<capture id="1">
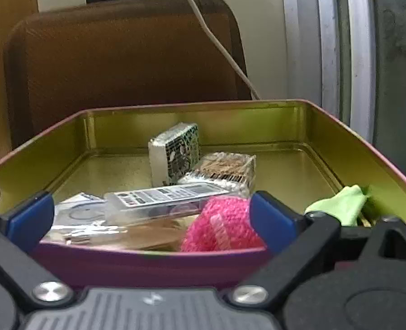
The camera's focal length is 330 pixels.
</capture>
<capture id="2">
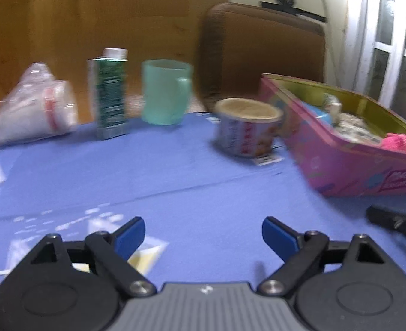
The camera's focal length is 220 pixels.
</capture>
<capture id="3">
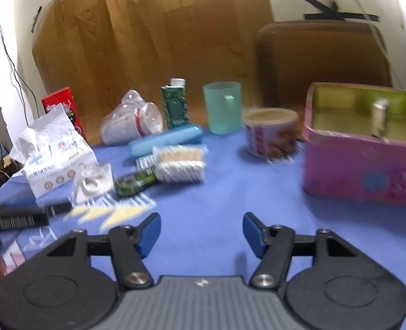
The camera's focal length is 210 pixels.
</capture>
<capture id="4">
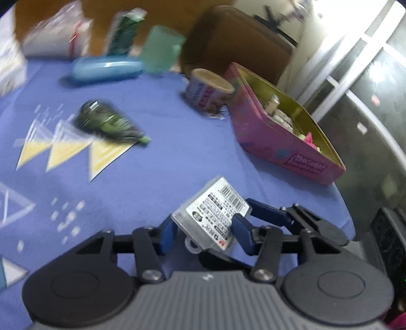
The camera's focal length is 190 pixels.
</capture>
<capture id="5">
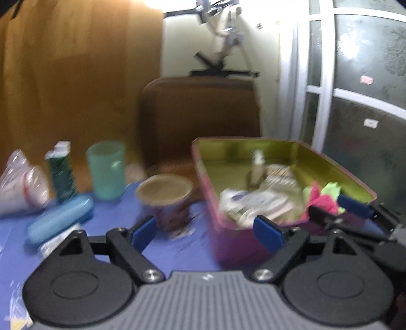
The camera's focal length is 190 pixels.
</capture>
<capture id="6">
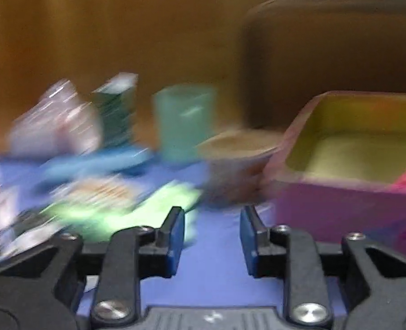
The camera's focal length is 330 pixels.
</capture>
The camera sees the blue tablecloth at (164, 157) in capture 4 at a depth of 9 inches.
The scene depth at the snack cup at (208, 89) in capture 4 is 12 inches.
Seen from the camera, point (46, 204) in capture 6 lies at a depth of 15 inches.
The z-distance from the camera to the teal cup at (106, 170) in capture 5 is 13 inches.
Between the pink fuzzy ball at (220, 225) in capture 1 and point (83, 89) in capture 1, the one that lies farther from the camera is point (83, 89) in capture 1.
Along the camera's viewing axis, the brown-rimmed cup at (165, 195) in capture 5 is 11 inches out.
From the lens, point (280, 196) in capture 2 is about 9 inches away.
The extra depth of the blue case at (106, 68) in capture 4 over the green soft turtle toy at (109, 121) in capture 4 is 2 inches.
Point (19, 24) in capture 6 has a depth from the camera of 22 inches.
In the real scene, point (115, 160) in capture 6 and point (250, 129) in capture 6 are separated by 9 inches, point to point.
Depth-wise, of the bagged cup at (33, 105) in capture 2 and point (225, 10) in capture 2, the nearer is the bagged cup at (33, 105) in capture 2.
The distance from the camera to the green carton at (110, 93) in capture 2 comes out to 11 inches.
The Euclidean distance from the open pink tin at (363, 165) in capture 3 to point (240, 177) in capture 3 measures 6 inches.
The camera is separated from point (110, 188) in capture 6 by 13 inches.
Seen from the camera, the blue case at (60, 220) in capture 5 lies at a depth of 9 inches.
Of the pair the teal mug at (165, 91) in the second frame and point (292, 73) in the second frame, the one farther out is point (292, 73) in the second frame.
